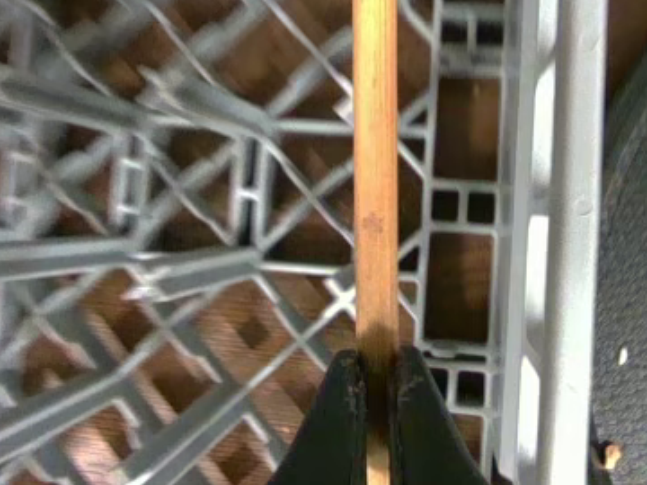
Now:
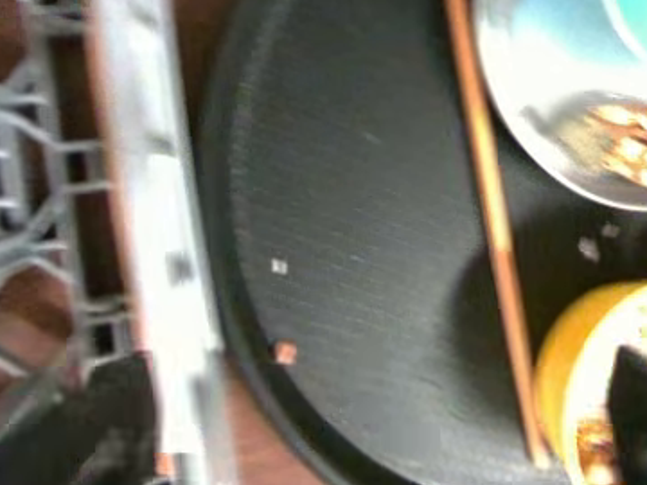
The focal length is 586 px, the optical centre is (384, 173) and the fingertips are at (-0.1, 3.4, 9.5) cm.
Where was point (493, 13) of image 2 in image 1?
out of view
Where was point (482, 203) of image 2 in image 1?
out of view
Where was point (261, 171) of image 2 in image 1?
[624, 245]
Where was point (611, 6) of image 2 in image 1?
out of view
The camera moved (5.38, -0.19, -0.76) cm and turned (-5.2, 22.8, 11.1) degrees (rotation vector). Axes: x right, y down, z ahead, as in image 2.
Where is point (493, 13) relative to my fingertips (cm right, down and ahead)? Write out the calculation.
Match in image 1: out of view, so can't triangulate
Depth ≈ 26.4 cm
Right of the camera = (x − centre x) × depth / focal length = (493 − 384) × 26.4 / 586 = 4.9 cm
Down from the camera = (y − centre y) × depth / focal length = (13 − 173) × 26.4 / 586 = -7.2 cm
Offset = (right, down, depth) − fingertips = (4.9, -7.2, 26.4) − (-0.1, 3.4, 9.5) = (5.0, -10.6, 16.9) cm
If I closed now, would that point be between the fingertips? no
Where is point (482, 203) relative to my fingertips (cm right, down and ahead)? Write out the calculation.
Match in image 1: out of view, so can't triangulate
Depth ≈ 28.3 cm
Right of the camera = (x − centre x) × depth / focal length = (482 − 384) × 28.3 / 586 = 4.7 cm
Down from the camera = (y − centre y) × depth / focal length = (203 − 173) × 28.3 / 586 = 1.4 cm
Offset = (right, down, depth) − fingertips = (4.7, 1.4, 28.3) − (-0.1, 3.4, 9.5) = (4.8, -2.0, 18.8) cm
If I closed now, would that point be between the fingertips? no
